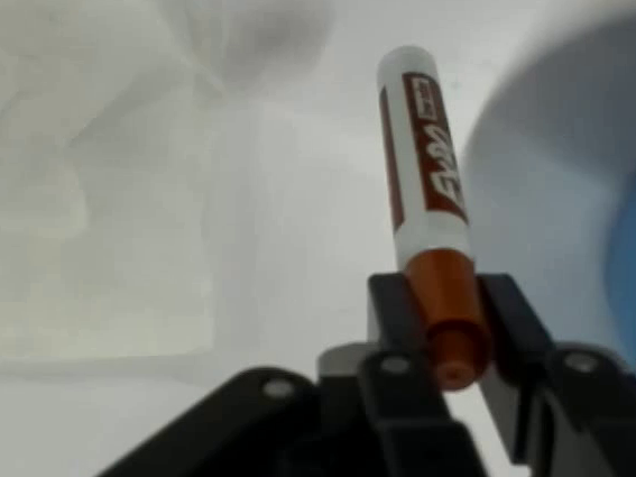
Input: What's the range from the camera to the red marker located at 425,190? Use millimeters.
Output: 180 mm
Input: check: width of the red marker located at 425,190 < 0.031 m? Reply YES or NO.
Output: YES
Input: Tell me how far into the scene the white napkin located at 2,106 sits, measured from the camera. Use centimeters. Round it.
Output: 25 cm
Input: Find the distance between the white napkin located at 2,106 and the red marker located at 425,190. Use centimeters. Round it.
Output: 14 cm
